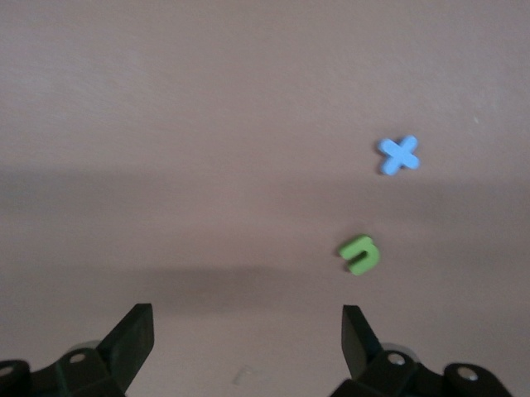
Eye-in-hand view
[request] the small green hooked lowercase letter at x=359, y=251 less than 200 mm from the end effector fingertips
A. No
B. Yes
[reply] B.
